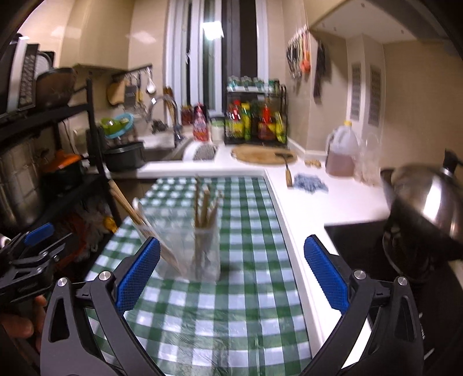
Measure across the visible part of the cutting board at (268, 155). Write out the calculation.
Actual span ≈ 34.0 cm
Endpoints: (231, 152), (296, 158)
Span in the image = √((296 − 231)² + (158 − 152)²) = 65 px
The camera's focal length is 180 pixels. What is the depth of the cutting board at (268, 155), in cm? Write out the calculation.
Depth = focal length × actual span ÷ span in the image = 180 × 34.0 ÷ 65 = 94.2 cm
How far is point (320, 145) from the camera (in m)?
0.80
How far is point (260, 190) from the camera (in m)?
0.69
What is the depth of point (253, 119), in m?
1.10
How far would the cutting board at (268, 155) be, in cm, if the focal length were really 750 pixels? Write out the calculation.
Depth = focal length × actual span ÷ span in the image = 750 × 34.0 ÷ 65 = 392.3 cm
